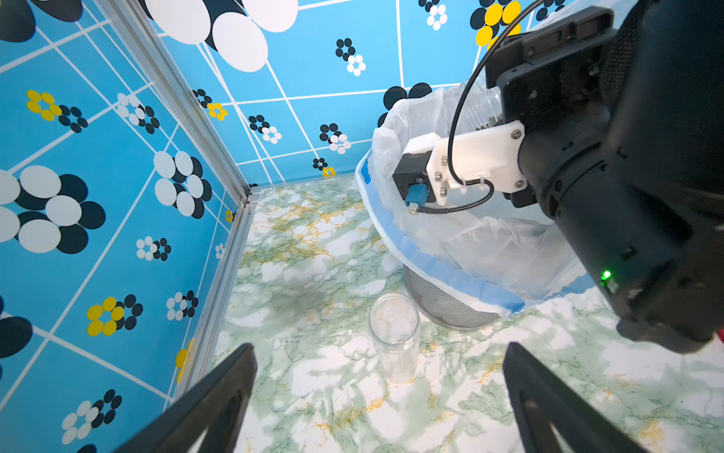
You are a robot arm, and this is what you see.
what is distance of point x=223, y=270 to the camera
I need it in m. 0.537
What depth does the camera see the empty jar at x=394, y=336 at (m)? 0.248
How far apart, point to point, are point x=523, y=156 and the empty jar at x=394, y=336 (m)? 0.187
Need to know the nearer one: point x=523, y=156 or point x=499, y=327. point x=523, y=156
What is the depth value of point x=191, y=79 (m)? 0.492
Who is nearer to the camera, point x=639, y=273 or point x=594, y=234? point x=639, y=273
